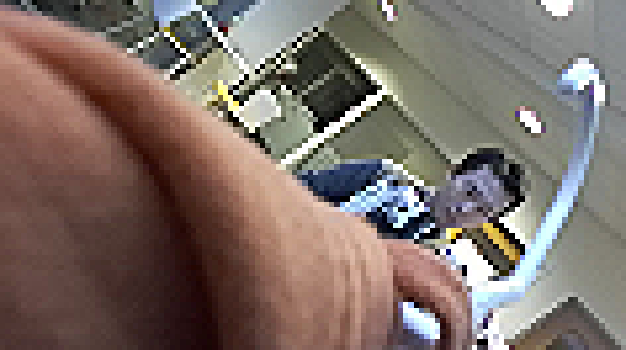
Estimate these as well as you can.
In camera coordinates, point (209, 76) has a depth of 408 cm.
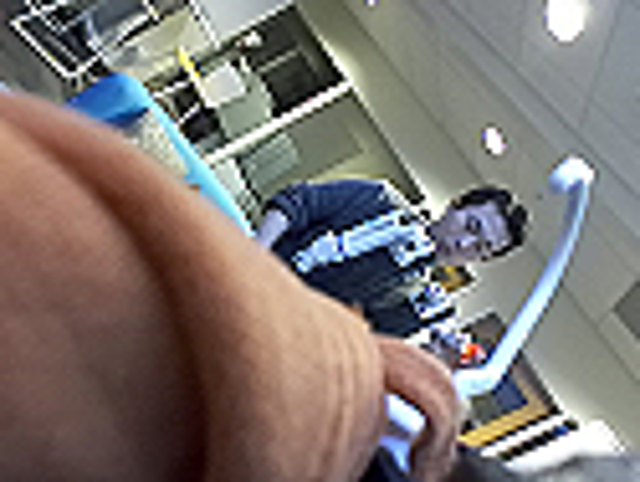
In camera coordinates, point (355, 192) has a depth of 118 cm.
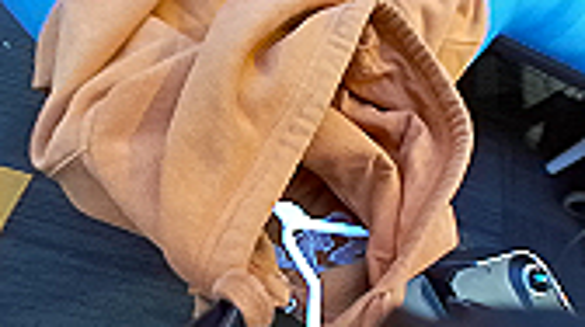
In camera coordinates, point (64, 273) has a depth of 63 cm.
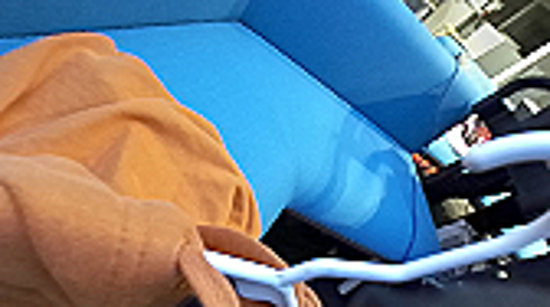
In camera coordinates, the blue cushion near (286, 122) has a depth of 77 cm.
